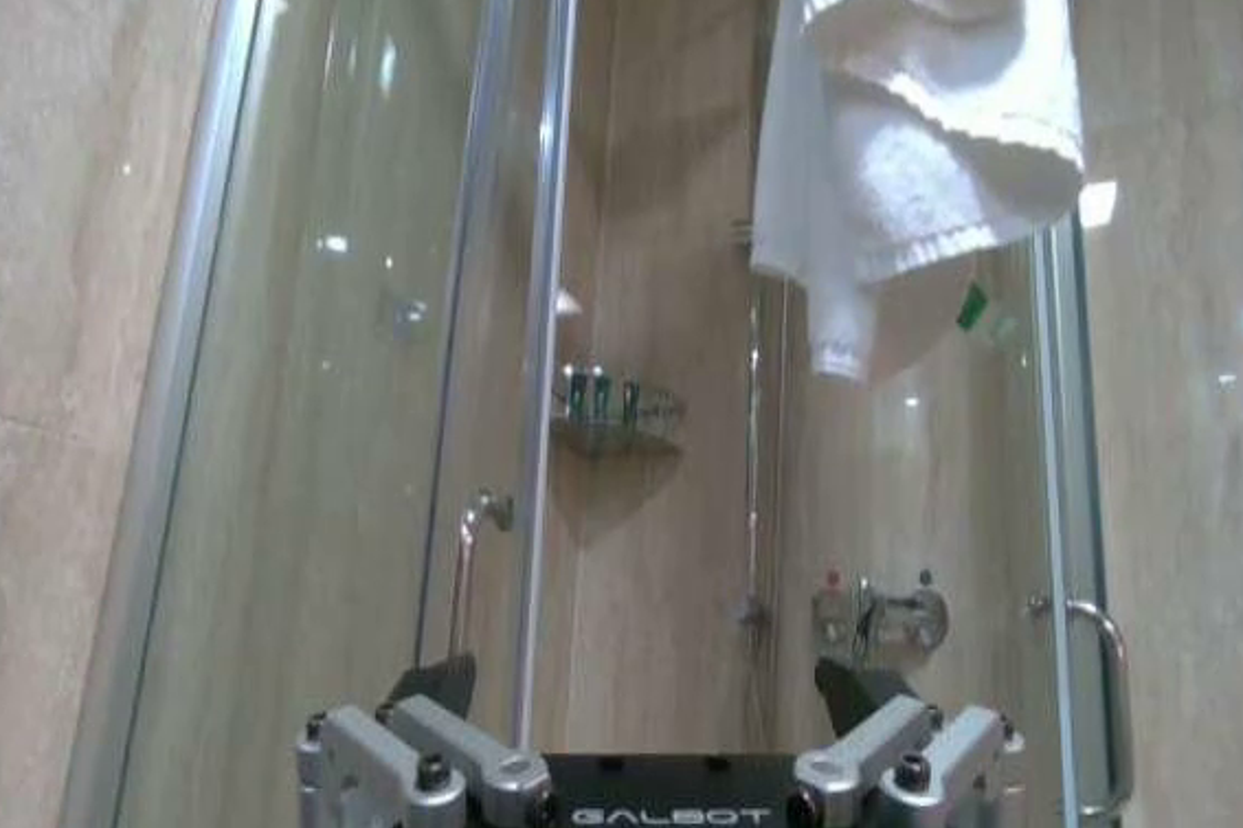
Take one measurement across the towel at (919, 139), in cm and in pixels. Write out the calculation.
True size ≈ 24.6 cm
Edges: (760, 139), (1079, 139)
Size in pixels = 1079 - 760 = 319 px
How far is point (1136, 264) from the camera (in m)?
1.085
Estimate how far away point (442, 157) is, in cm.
63.8
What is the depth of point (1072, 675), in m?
0.658
